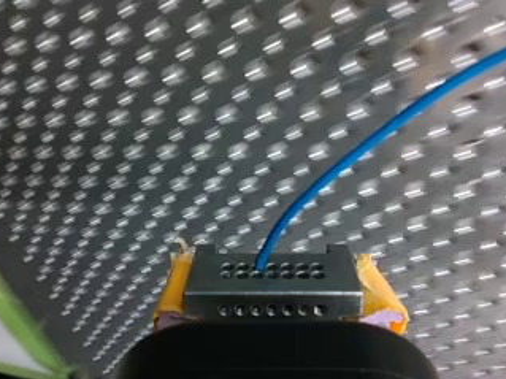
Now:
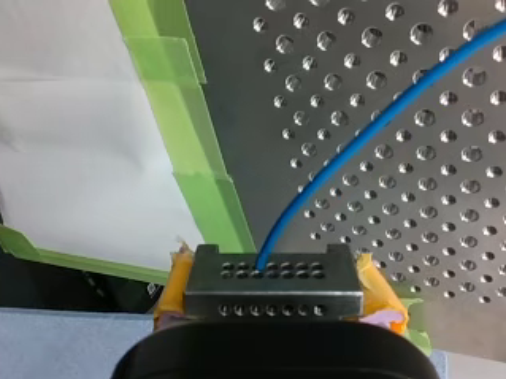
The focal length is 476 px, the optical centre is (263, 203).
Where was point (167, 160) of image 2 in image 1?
out of view
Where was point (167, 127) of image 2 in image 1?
out of view
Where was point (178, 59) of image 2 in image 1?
out of view
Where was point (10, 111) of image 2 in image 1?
out of view
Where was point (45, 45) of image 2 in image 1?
out of view
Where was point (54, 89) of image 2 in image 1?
out of view
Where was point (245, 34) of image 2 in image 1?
out of view
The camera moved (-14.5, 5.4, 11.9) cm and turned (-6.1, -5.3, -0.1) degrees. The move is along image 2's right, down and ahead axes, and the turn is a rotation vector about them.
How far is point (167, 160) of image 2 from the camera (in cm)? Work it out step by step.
In image 1: out of view, so can't triangulate
Depth ~ 31.2 cm
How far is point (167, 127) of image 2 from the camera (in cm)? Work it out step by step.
In image 1: out of view, so can't triangulate
Depth ~ 29.0 cm
